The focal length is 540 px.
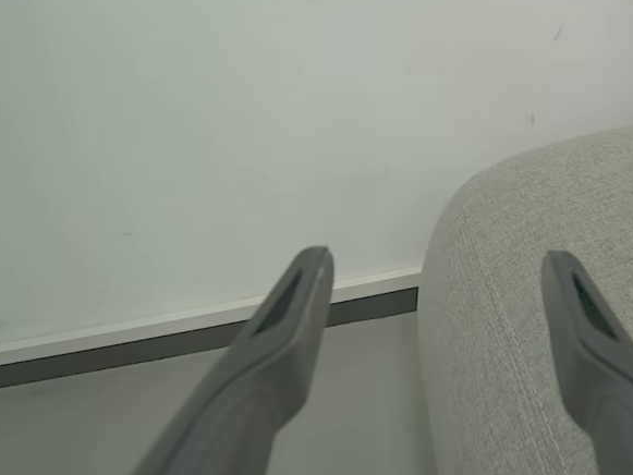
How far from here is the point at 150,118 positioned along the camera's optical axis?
1.932 feet

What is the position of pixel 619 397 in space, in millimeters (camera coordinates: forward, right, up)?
(68, 42, -23)

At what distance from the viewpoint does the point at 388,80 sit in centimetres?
55.1

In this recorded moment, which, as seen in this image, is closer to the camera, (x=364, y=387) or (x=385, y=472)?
(x=385, y=472)

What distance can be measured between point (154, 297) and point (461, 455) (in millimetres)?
542

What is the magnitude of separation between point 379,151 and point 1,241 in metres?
0.432

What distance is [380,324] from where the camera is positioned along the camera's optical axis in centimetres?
72.1

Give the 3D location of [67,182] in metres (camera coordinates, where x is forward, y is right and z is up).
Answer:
(0.634, -0.258, 0.058)

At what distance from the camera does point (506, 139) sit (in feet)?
1.902

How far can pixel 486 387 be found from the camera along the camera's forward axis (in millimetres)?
237

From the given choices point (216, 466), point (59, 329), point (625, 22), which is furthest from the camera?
point (59, 329)

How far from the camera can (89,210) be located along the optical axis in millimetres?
652

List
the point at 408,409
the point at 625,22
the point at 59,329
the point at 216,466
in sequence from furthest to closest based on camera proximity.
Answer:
the point at 59,329
the point at 408,409
the point at 625,22
the point at 216,466

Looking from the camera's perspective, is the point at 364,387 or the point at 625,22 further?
the point at 364,387

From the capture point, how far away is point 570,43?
1.688 feet

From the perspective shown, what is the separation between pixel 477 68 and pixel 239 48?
9.42 inches

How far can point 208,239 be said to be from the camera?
2.195 ft

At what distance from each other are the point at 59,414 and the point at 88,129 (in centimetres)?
36.6

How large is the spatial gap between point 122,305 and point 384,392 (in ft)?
1.122

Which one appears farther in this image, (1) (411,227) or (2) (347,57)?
(1) (411,227)

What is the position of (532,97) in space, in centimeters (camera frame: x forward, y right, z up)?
(55.0, 23.4, 15.6)

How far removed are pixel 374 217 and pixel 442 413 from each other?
1.256 feet

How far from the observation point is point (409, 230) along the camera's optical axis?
0.654 metres
